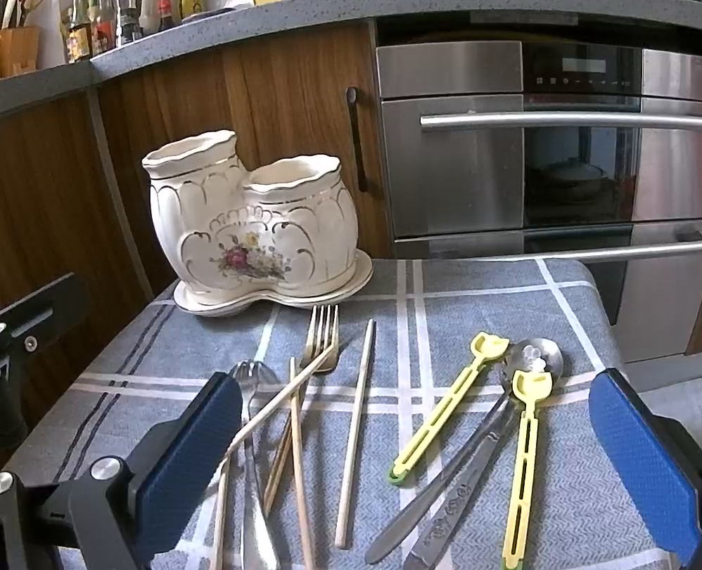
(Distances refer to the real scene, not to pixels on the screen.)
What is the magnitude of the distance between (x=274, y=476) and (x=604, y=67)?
2.084 feet

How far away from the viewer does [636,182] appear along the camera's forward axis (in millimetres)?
562

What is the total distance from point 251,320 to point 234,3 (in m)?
0.994

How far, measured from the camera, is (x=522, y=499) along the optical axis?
189 millimetres

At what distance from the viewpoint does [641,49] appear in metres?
0.456

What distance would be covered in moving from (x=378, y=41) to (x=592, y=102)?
323 millimetres

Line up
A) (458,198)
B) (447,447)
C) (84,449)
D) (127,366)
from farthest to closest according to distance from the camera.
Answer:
1. (458,198)
2. (127,366)
3. (84,449)
4. (447,447)

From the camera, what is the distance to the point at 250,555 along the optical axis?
0.184 meters

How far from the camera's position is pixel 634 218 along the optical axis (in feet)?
1.945

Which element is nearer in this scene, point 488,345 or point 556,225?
point 488,345

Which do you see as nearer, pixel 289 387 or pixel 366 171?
pixel 289 387

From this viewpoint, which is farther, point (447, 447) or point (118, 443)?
point (118, 443)

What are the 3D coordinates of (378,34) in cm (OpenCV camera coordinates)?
(2.9, -35.1, 53.4)

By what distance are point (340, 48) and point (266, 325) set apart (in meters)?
0.394

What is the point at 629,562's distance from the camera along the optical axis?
140mm

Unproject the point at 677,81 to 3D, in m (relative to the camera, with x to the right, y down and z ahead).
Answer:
(0.488, -0.310, 0.465)

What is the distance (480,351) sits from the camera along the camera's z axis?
11.65 inches

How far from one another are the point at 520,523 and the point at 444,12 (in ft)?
1.800

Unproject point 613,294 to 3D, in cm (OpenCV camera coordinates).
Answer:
(45.6, 2.2, 65.8)

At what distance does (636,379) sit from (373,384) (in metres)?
0.772

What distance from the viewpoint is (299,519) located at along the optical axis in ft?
0.658

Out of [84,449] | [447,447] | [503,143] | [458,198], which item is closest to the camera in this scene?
[447,447]

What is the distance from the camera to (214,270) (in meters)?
0.349
